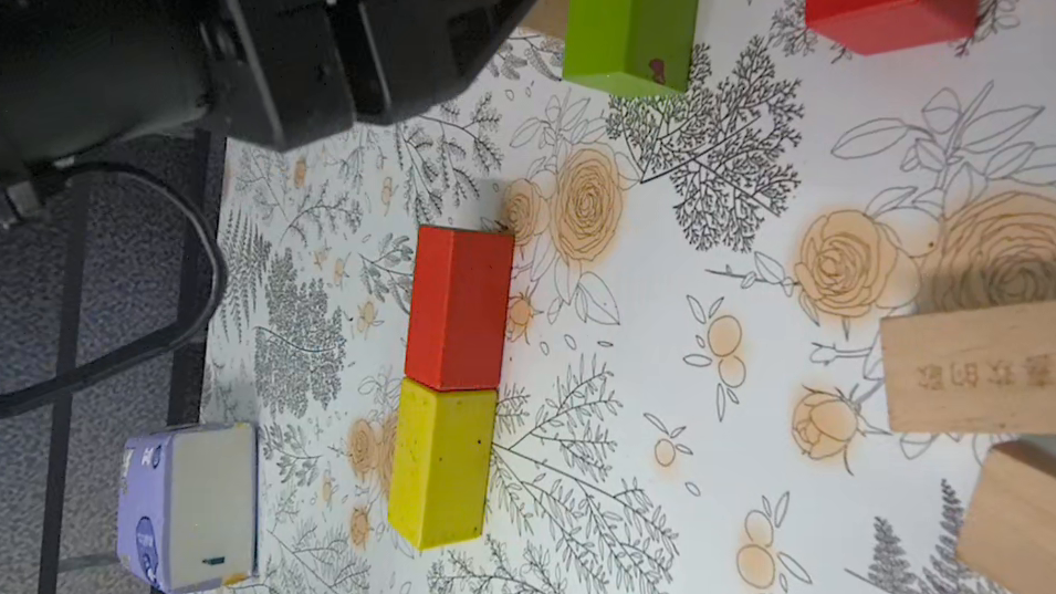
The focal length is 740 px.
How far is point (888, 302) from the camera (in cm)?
18.5
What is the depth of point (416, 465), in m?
0.298
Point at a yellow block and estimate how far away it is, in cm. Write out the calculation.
Location: (448, 424)
Opposite edges: (432, 546), (449, 392)
Size in pixels = sqrt((449 - 432)^2 + (546 - 392)^2) = 155 px
Real size: about 5.8 cm
Depth = focal length * real size / size in pixels = 740 * 5.8 / 155 = 27.7 cm
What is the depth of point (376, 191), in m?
0.406
